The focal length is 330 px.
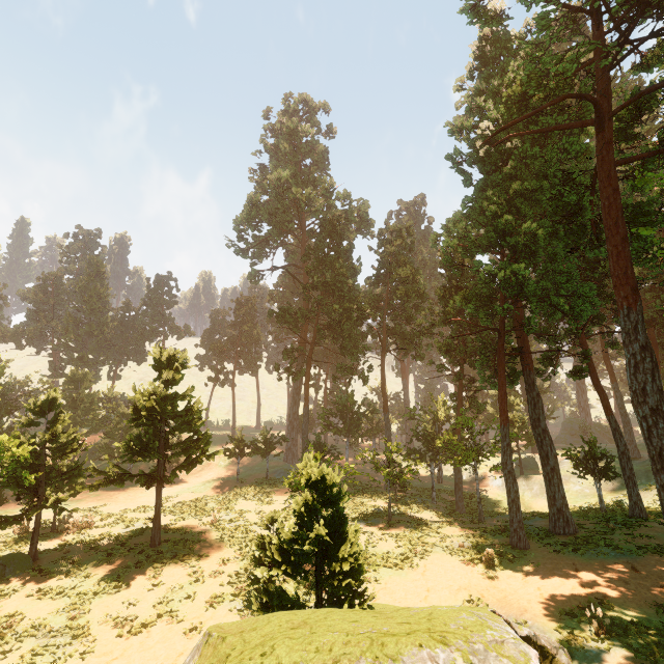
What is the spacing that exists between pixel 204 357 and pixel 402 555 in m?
56.7

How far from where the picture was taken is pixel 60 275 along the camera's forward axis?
65625 millimetres

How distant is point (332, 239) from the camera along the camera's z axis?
3962 centimetres

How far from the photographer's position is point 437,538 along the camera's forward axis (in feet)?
63.6

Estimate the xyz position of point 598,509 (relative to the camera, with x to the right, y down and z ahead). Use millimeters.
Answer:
(20778, 13893, 25922)

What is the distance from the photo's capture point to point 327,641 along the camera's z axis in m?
4.43

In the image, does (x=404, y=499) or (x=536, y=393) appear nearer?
(x=536, y=393)

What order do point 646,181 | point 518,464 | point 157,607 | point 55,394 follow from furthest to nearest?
point 518,464
point 55,394
point 157,607
point 646,181

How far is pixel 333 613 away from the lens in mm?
5758

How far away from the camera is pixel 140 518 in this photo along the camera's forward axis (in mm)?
25734

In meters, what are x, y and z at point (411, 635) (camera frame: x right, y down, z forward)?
(1.02, 3.92, 4.29)

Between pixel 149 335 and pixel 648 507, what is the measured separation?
235 feet

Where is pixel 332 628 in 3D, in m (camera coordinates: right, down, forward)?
(0.01, 4.32, 4.84)

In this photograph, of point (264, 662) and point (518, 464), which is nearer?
point (264, 662)

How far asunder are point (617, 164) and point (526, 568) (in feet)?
63.9

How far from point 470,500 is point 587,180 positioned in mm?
28334

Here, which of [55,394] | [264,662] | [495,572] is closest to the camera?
[264,662]

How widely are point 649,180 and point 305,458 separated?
51.1ft

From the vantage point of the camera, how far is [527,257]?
18516 mm

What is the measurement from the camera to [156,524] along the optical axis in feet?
62.1

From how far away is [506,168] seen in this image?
19.7 meters

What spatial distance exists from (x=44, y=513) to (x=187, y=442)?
20.3 m

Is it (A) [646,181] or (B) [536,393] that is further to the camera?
(B) [536,393]
